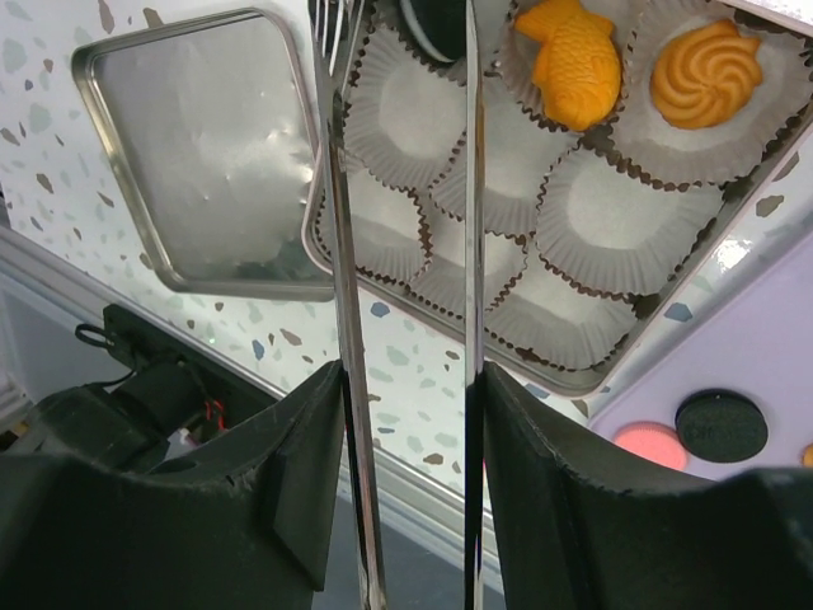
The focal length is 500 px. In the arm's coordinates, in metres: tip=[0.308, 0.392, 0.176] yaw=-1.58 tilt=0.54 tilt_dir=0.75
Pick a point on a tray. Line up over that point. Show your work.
Tray: at (196, 102)
Where the gripper would land: (511, 238)
Gap right in the image ≈ -0.223 m
Gap up in the image ≈ 0.055 m
Image right, in the arm's axes = (cos(yaw), sin(yaw)) = (cos(-1.58), sin(-1.58)) = (-0.009, -1.000)
Image up, in the arm's axes = (-sin(yaw), cos(yaw)) = (1.000, -0.009)
Move = gap right × image right + gap up × image up = -0.223 × (-0.009, -1.000) + 0.055 × (1.000, -0.009) = (0.057, 0.223) m
Goal = tip + move = (0.308, 0.392) + (0.057, 0.223) = (0.365, 0.615) m
Distance to move = √(0.057² + 0.223²) = 0.230 m
Lined up before the move (within 0.02 m)? 0.230 ≥ 0.02, so no
